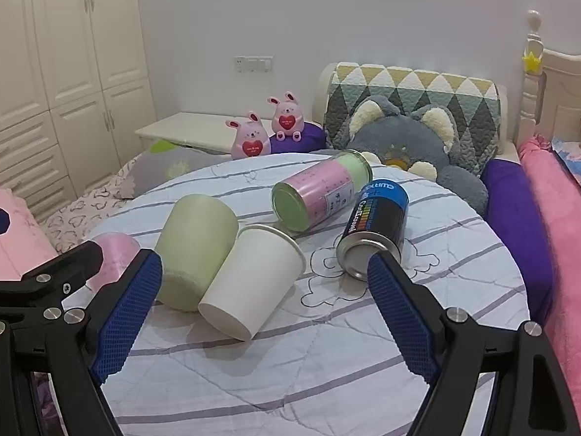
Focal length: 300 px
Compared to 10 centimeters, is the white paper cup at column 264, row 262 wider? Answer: Nope
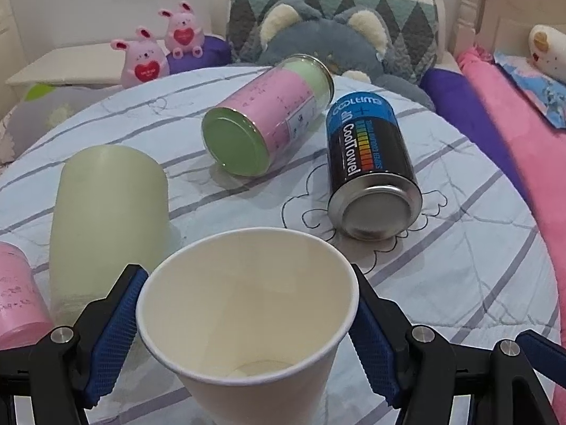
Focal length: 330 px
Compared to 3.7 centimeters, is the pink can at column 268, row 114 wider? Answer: Yep
